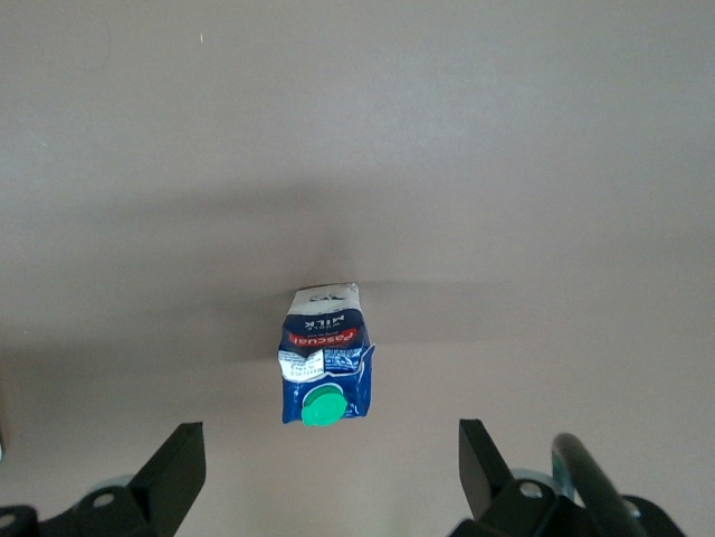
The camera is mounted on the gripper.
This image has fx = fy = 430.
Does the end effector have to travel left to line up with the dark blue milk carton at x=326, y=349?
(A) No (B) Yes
B
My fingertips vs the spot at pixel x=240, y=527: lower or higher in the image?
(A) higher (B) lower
A
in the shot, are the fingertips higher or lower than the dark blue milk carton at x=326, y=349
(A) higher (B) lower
B
